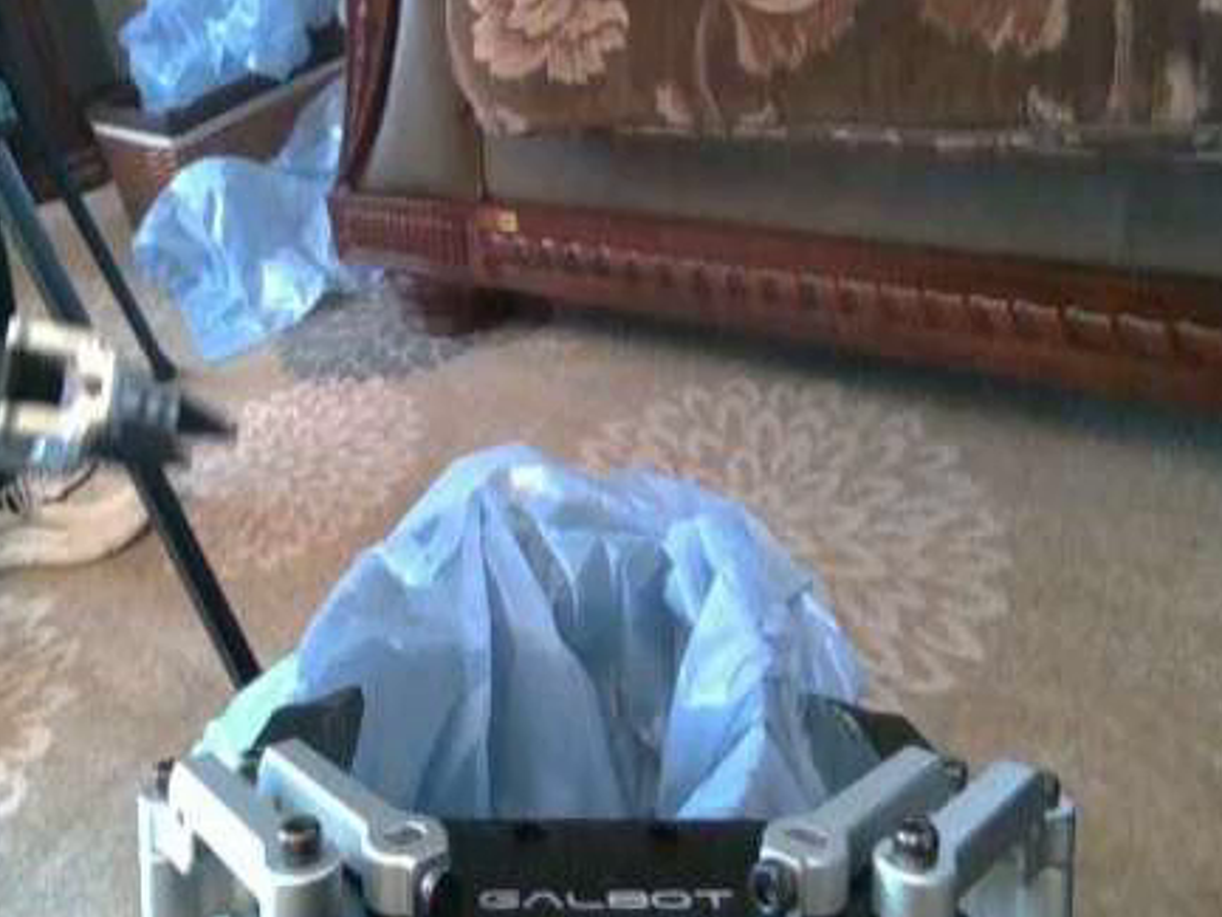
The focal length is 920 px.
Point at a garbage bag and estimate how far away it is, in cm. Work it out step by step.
Position in the image: (232, 238)
Endpoints: (230, 158), (312, 302)
Size in pixels = √((312 - 230)² + (302 - 158)²) = 166 px
Real size ≈ 25.8 cm
Distance from the camera = focal length · real size / size in pixels = 920 · 25.8 / 166 = 143.0 cm
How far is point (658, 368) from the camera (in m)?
1.11
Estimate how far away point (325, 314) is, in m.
1.40
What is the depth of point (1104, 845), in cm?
59.3
